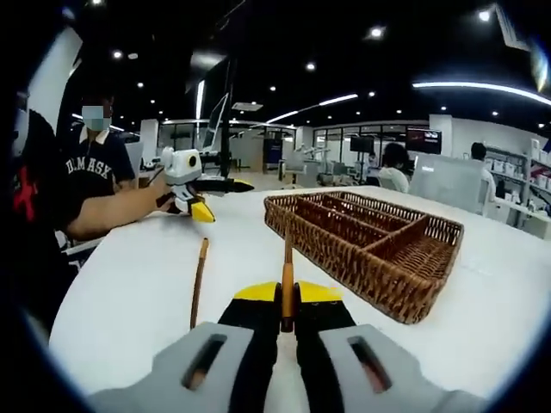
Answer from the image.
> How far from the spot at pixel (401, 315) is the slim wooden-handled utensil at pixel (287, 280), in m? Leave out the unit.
0.122
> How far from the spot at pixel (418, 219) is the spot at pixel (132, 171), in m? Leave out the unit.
1.132
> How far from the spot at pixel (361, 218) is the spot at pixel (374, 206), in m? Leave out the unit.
0.084
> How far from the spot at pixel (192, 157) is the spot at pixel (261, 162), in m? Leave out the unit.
5.093
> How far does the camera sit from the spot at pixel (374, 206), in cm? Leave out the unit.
41.0
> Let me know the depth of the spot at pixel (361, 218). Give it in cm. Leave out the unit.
35.8
